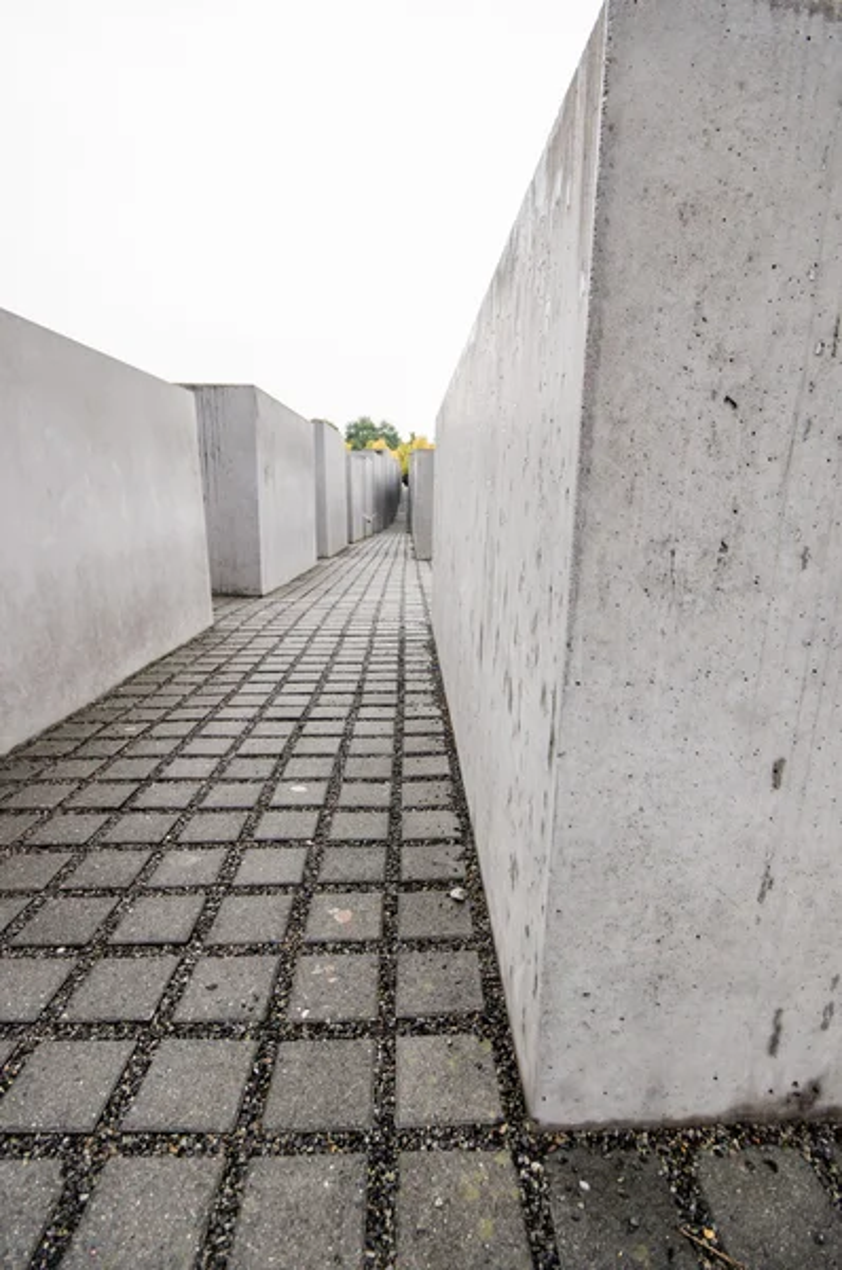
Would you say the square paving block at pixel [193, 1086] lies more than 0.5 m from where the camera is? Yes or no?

Yes

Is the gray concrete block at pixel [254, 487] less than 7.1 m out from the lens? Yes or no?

Yes

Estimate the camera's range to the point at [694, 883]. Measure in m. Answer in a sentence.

The image puts the point at [694, 883] at a depth of 0.658 m.

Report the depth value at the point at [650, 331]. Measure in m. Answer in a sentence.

Seen from the camera, the point at [650, 331] lies at a depth of 0.551 m.

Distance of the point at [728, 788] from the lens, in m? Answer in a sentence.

Looking through the camera, the point at [728, 788] is about 0.638 m away.

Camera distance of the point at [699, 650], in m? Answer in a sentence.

The image puts the point at [699, 650] at a depth of 0.609 m.

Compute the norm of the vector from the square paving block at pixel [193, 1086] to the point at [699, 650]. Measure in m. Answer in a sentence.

The actual distance between the square paving block at pixel [193, 1086] and the point at [699, 650] is close to 0.647 m.

